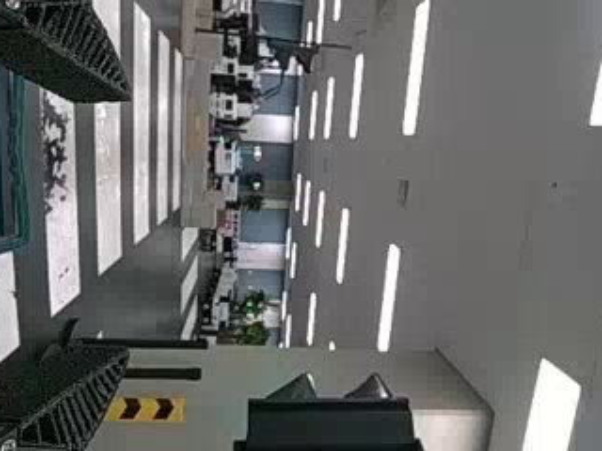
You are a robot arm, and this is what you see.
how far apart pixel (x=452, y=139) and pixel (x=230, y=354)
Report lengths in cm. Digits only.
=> 242
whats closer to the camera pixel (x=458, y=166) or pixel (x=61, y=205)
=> pixel (x=61, y=205)
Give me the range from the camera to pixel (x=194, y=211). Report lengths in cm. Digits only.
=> 667
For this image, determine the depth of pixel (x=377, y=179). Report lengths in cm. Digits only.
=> 521
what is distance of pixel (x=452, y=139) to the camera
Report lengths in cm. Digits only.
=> 330
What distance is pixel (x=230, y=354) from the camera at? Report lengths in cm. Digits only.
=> 308
